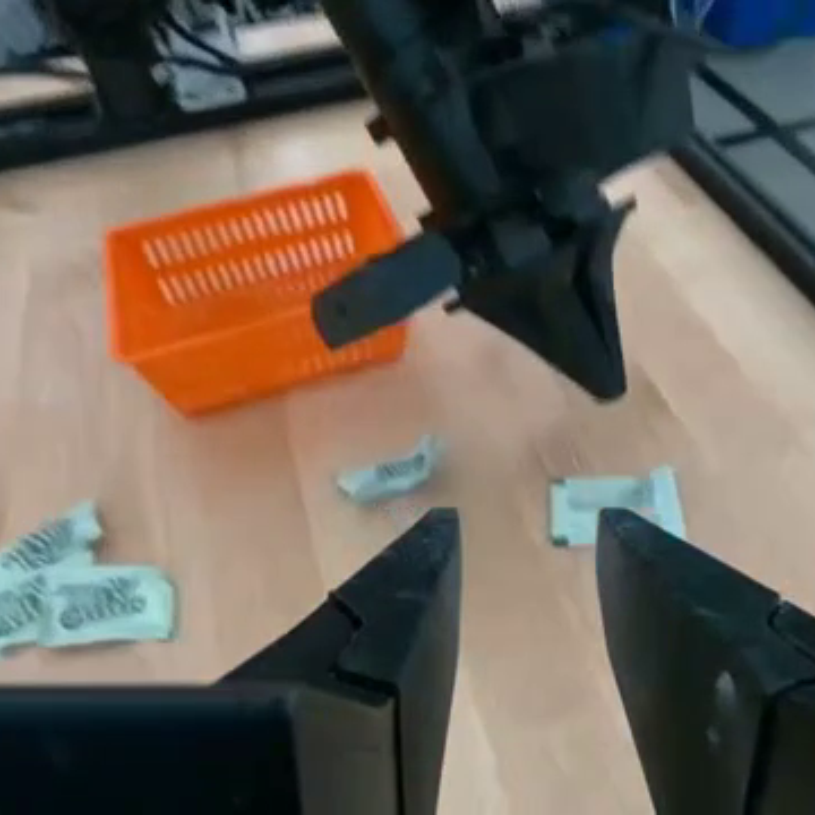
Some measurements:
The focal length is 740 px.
A ruler laid along the pale green sachet at 112,601 would read about 5.2 cm.
The 3D distance between the orange bin at 220,268 and the paper at 388,478 comes to 17.8 cm.
From the viewpoint of this photo, the orange bin is 43.0 cm away.
The photo places the paper at 388,478 at a depth of 34.5 cm.
